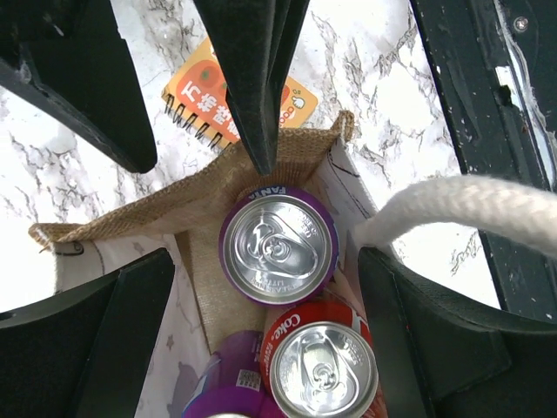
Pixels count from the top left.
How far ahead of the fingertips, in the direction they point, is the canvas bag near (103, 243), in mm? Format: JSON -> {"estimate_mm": 13}
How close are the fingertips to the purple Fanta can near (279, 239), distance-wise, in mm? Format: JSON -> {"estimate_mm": 20}
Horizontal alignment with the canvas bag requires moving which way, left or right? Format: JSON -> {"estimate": "left"}
